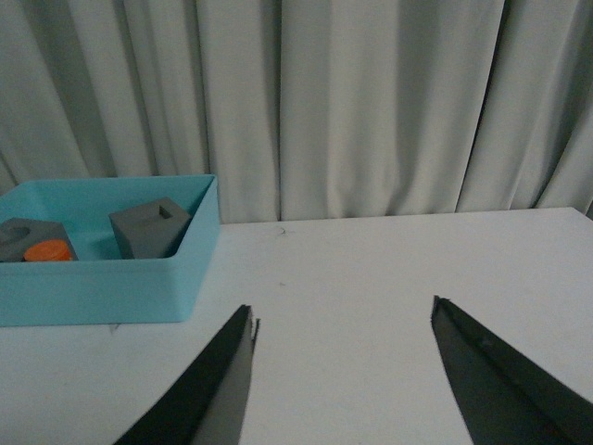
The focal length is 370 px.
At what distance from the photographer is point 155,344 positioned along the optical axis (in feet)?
1.402

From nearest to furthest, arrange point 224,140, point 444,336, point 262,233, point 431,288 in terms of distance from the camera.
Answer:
point 444,336
point 431,288
point 224,140
point 262,233

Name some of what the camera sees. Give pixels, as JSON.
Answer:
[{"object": "box", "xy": [103, 288]}]

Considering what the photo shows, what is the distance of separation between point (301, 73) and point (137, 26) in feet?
0.724

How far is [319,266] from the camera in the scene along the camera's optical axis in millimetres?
546

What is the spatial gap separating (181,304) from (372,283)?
25.5cm

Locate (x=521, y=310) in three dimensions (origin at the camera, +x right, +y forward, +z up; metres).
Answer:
(0.282, 0.461, -0.105)

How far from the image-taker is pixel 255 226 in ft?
2.132

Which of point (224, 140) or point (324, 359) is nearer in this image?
point (324, 359)

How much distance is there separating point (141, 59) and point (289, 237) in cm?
33.7

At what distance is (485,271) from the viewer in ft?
1.734

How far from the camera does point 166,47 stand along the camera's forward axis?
0.481m

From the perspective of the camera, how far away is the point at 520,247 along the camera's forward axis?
0.575m

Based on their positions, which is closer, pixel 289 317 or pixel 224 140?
pixel 289 317

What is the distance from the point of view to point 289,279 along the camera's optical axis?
1.715 ft

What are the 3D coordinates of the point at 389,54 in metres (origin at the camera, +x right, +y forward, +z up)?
(0.130, 0.517, 0.243)

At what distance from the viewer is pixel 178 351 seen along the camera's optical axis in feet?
1.370

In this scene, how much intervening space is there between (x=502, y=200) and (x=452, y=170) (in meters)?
0.130
